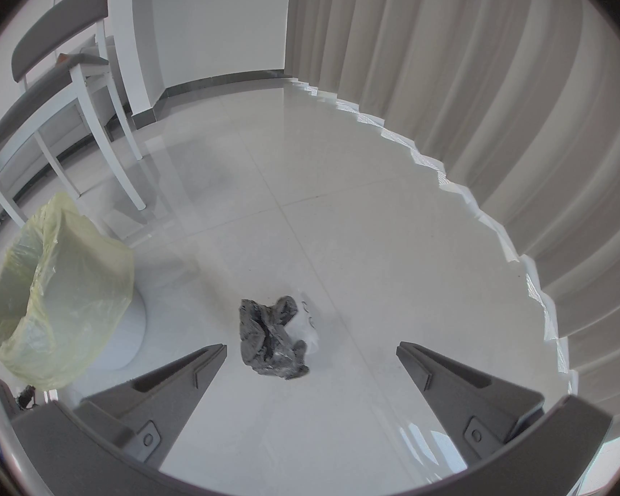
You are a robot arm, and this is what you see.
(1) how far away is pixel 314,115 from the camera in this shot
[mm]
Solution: 1005 mm
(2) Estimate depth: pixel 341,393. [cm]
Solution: 28.5 cm
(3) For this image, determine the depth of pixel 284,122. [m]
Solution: 0.883 m
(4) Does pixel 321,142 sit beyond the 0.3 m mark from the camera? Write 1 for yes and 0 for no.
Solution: 1
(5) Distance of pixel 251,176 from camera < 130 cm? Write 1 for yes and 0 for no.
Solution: 1
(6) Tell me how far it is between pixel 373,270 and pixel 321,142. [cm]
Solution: 63.0 cm
